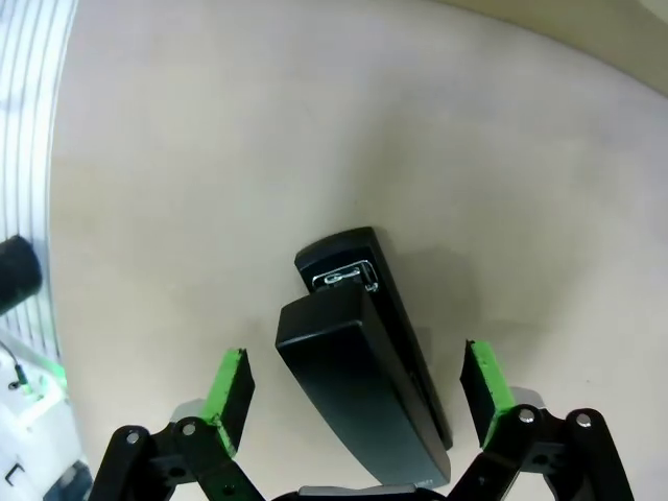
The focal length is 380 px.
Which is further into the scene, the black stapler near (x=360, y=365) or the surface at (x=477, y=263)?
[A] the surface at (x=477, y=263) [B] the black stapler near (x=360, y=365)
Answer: [A] the surface at (x=477, y=263)
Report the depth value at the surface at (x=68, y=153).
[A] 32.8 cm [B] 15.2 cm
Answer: [B] 15.2 cm
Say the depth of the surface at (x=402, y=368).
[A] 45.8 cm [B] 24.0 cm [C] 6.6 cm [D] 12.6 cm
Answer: [D] 12.6 cm
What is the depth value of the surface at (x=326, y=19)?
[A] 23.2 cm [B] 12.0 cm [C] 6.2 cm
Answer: [B] 12.0 cm
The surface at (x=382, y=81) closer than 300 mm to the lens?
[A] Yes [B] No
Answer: [A] Yes
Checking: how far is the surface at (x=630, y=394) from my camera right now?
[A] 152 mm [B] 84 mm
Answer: [A] 152 mm
